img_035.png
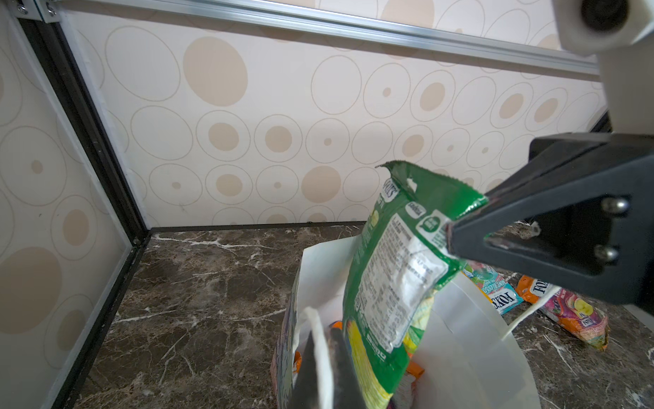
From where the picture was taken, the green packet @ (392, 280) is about 0.143 m away.
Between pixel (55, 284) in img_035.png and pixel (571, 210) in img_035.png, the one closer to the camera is pixel (571, 210) in img_035.png.
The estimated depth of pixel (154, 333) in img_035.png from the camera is 0.389 m.
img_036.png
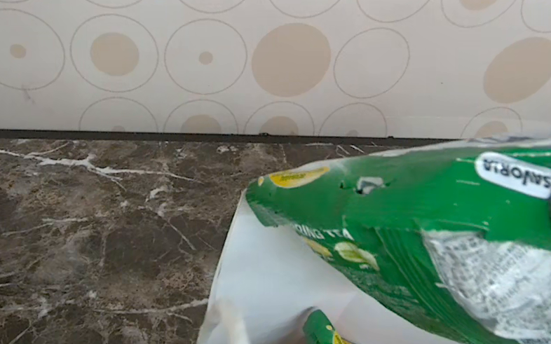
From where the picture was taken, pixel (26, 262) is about 0.468 m away.
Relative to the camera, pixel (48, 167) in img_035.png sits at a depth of 0.353 m.
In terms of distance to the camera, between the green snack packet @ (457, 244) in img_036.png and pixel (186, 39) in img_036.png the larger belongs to pixel (186, 39) in img_036.png.
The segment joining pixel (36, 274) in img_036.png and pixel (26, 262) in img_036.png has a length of 0.019 m.
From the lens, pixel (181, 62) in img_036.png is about 0.577 m away.
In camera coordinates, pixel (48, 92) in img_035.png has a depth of 0.353 m.
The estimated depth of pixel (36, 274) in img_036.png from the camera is 0.461 m.
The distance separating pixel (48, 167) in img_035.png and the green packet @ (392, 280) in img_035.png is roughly 0.517 m.
